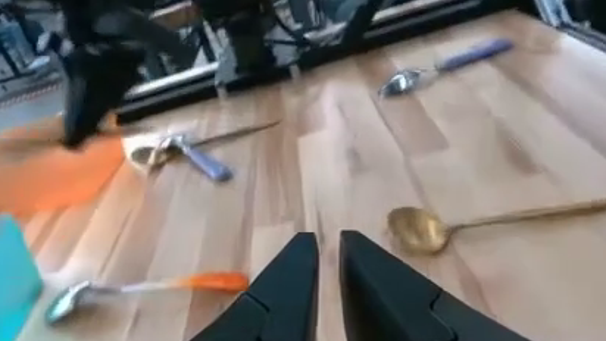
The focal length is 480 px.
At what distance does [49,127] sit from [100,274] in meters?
0.323

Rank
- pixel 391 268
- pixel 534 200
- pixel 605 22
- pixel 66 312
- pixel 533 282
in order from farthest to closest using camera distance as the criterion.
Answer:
pixel 605 22 > pixel 66 312 > pixel 534 200 > pixel 533 282 > pixel 391 268

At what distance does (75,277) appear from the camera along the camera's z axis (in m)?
0.398

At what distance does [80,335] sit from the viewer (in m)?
0.332

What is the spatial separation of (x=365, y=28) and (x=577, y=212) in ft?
1.397

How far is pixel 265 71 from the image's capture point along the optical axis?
66.5 centimetres

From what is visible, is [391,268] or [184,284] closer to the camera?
[391,268]

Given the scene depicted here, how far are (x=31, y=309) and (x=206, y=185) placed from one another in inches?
7.20

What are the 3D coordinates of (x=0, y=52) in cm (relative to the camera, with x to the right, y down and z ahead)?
(-335.2, -131.3, 514.0)

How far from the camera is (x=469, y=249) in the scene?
301mm

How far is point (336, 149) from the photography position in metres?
0.460

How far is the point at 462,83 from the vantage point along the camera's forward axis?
1.650ft

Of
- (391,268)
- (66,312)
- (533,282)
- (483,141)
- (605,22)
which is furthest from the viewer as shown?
(605,22)

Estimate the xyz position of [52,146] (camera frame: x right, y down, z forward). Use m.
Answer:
(-0.333, -0.032, 0.620)

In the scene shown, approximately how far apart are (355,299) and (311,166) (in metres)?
0.355

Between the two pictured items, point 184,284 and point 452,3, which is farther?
point 452,3

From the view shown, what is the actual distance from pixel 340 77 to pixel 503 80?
8.05 inches

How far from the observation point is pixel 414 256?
0.310 meters

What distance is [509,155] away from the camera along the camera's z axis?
0.373 m

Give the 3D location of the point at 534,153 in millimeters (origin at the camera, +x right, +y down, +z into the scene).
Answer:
(175, -13, 366)

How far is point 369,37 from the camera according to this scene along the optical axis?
0.658 meters

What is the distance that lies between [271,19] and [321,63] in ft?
0.306

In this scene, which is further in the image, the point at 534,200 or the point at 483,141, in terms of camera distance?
the point at 483,141
